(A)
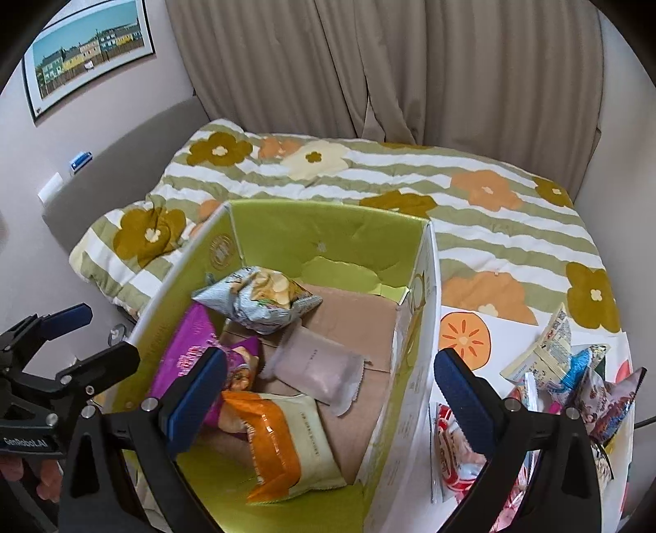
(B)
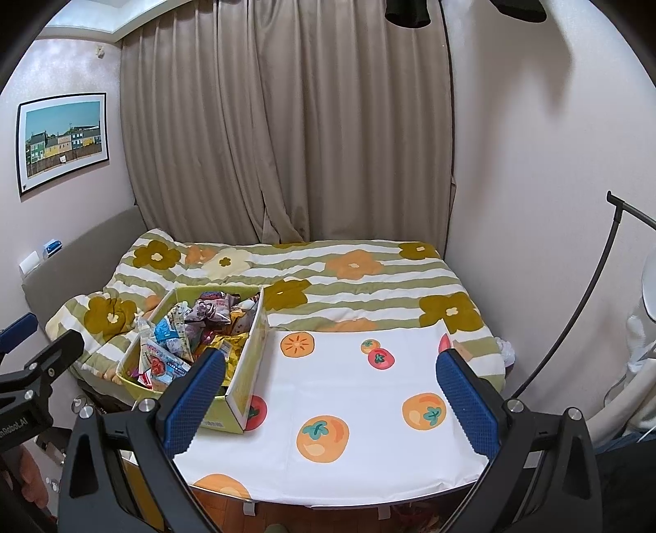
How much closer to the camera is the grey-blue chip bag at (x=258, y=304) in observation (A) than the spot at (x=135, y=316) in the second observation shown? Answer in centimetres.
62.3
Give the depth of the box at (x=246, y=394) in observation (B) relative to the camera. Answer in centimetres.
40.5
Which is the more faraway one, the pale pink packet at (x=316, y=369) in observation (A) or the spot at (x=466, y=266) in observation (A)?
spot at (x=466, y=266) in observation (A)
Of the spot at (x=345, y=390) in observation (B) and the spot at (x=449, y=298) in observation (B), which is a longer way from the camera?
spot at (x=449, y=298) in observation (B)
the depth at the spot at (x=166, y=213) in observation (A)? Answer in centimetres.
75.3
